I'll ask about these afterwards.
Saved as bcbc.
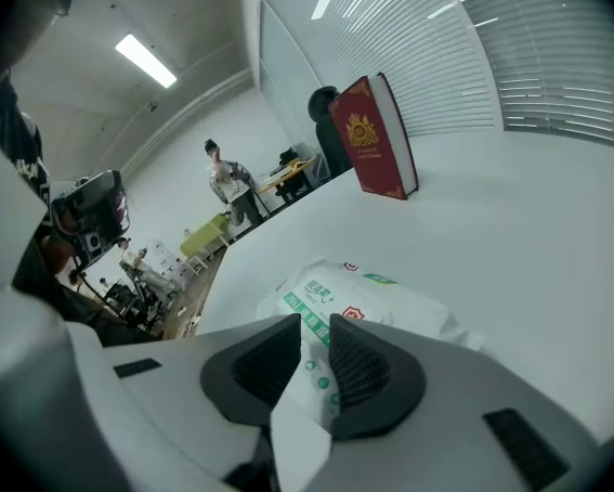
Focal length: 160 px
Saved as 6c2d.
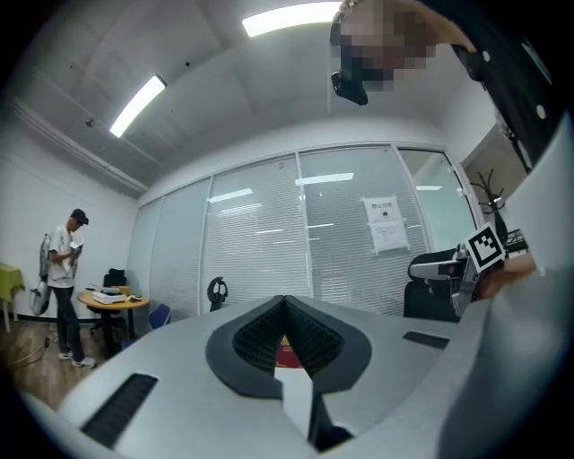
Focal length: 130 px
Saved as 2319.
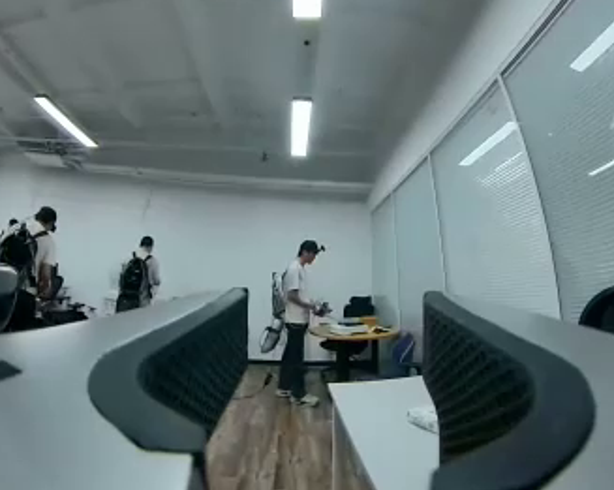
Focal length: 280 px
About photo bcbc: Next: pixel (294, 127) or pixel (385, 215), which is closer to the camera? Pixel (385, 215).
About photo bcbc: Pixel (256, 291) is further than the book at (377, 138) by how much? About 6.5cm.
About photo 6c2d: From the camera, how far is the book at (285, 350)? About 45.4cm.
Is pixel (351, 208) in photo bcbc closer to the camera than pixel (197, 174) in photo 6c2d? Yep.
